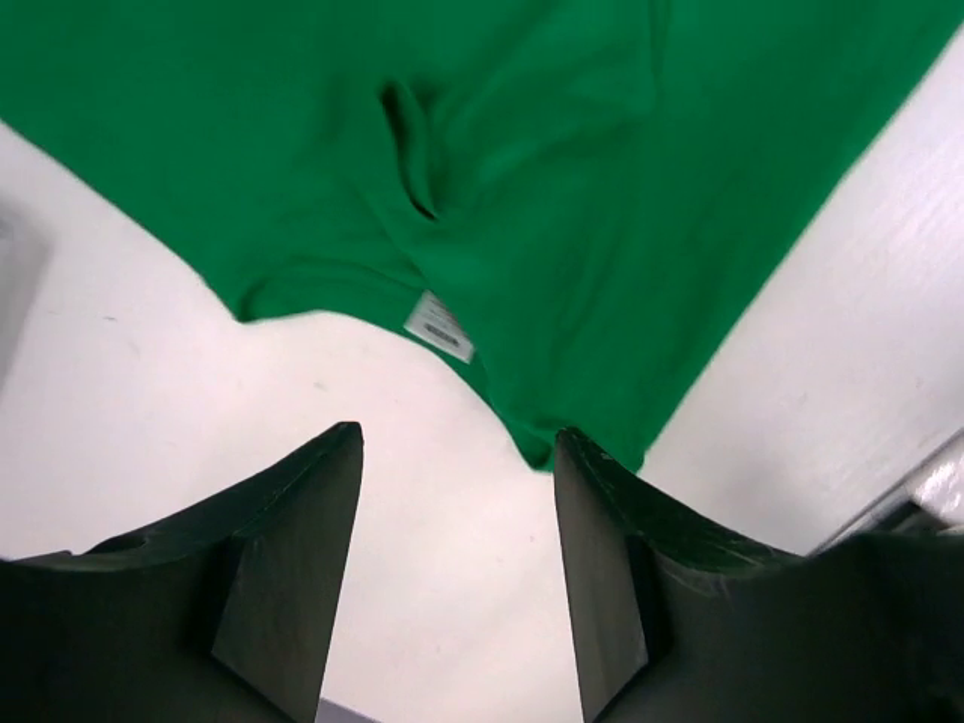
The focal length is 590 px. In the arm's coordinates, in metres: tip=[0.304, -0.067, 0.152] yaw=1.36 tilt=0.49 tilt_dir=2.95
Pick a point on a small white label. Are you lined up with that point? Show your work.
Small white label: at (439, 327)
Spot straight below the gripper: (468, 295)
Offset right in the image ~ -0.013 m
Offset up in the image ~ -0.014 m
Image right, in the arm's axes = (cos(yaw), sin(yaw)) = (cos(1.36), sin(1.36)) = (0.209, 0.978)
Image up, in the arm's axes = (-sin(yaw), cos(yaw)) = (-0.978, 0.209)
Move = offset right * image right + offset up * image up = -0.013 * (0.209, 0.978) + (-0.014) * (-0.978, 0.209) = (0.011, -0.016) m
Target = tip + move = (0.304, -0.067) + (0.011, -0.016) = (0.315, -0.083) m
Length of the move = sqrt(0.011**2 + (-0.016)**2) = 0.019 m
Lined up (within 0.02 m)? 0.019 < 0.02, so yes
